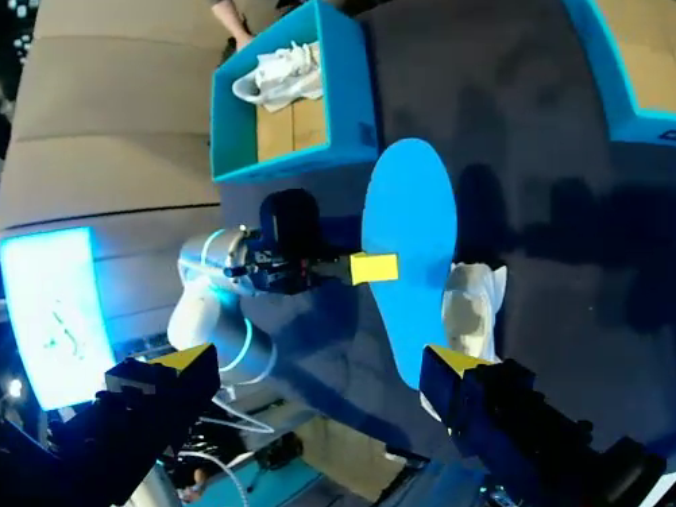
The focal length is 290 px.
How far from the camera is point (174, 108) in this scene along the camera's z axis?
69.04 inches

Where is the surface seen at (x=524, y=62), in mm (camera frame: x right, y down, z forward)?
(297, -291, 294)

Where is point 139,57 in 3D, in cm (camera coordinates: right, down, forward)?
(-148.8, -149.8, 137.0)

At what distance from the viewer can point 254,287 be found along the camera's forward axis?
1.161 ft

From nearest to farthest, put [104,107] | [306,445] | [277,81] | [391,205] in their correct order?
[391,205] < [277,81] < [104,107] < [306,445]

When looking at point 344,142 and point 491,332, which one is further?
point 344,142

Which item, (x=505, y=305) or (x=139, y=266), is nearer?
(x=505, y=305)

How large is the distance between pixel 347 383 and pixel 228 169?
1.963 feet

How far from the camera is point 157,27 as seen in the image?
130.4cm

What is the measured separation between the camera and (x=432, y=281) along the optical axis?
23.1 centimetres

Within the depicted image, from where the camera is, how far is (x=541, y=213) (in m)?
0.338

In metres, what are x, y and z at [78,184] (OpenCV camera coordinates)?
(-1.603, -0.423, 1.174)

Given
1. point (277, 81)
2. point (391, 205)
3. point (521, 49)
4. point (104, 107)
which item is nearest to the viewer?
point (391, 205)

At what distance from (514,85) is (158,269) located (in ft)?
6.693

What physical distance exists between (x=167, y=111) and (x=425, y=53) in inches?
83.48

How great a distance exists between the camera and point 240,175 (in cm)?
57.2

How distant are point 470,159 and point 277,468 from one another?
2.801m

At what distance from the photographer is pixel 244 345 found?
1.290 feet

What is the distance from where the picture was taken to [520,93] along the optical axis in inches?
12.46

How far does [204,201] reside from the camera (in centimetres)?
184.8

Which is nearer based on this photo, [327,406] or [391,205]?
[391,205]

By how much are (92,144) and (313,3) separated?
1.924 meters

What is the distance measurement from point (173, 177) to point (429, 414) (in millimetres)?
2019
